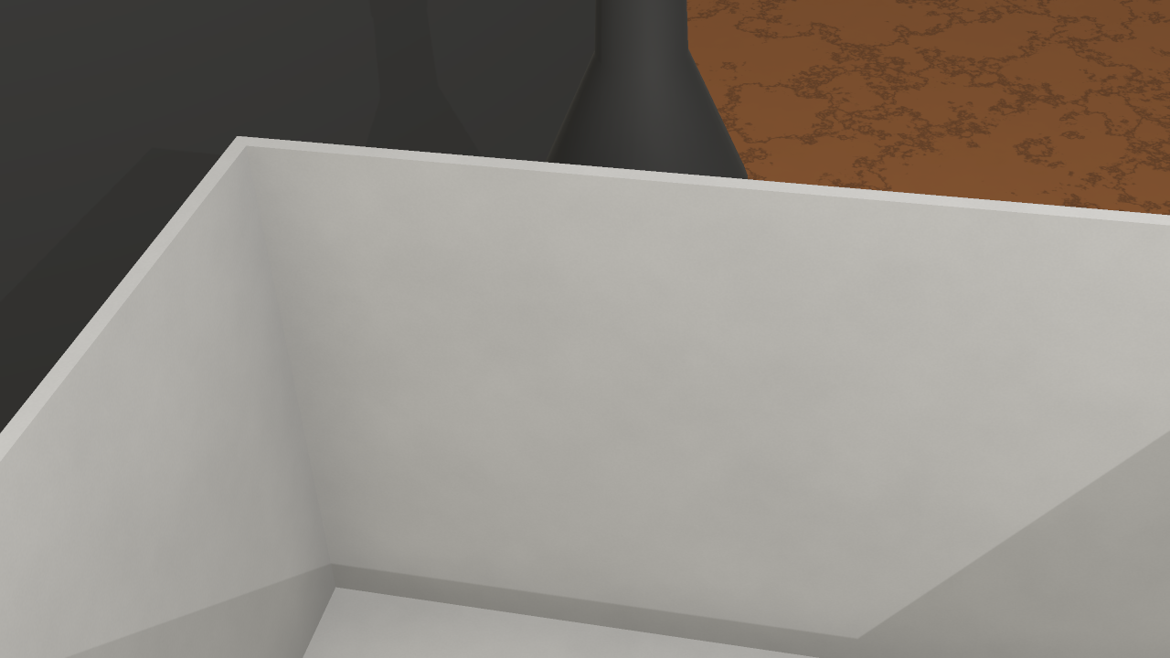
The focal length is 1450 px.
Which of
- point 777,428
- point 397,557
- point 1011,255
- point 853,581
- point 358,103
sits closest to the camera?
point 1011,255

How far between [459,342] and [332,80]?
1.350 ft

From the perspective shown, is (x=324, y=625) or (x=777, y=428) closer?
(x=777, y=428)

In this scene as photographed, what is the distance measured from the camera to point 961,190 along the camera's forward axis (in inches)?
92.74

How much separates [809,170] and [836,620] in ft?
6.28

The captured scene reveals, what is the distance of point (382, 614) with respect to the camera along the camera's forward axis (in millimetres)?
604

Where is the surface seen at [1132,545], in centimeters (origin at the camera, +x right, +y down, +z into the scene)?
(19.2, 7.6, 50.8)

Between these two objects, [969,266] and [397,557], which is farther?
[397,557]

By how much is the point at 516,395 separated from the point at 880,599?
0.16m

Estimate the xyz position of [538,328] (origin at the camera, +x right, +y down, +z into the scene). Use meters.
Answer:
(-0.016, 0.000, 0.506)

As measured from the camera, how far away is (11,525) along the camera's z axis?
14.62 inches

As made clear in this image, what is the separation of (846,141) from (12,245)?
73.01 inches

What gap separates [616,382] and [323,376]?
0.372 feet

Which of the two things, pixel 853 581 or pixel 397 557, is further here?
pixel 397 557

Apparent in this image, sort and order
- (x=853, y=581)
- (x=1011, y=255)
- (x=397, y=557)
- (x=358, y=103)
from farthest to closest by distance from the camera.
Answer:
1. (x=358, y=103)
2. (x=397, y=557)
3. (x=853, y=581)
4. (x=1011, y=255)

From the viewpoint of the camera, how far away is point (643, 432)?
52.5cm

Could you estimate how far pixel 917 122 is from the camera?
253.6 centimetres

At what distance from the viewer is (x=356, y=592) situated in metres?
0.61

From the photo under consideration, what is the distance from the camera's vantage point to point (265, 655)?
0.55 meters

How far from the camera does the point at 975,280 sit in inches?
17.92

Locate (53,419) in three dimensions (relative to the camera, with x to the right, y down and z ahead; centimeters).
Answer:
(-14.2, 2.4, 38.6)

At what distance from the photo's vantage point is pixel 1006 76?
2.66 m

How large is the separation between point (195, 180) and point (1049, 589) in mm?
561
